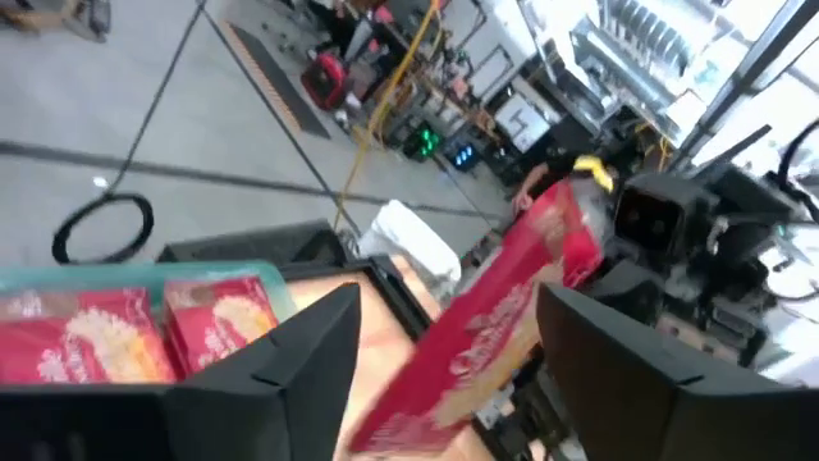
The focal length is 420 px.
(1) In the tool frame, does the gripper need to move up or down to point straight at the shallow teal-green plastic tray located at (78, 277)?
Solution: down
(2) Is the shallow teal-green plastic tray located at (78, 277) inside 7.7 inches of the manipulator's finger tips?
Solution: no
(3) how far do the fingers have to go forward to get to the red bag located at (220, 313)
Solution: about 24.5 centimetres
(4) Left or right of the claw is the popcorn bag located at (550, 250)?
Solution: right
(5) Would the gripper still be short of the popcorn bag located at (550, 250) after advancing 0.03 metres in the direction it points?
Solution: yes
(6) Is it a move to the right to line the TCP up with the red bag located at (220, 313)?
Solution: no
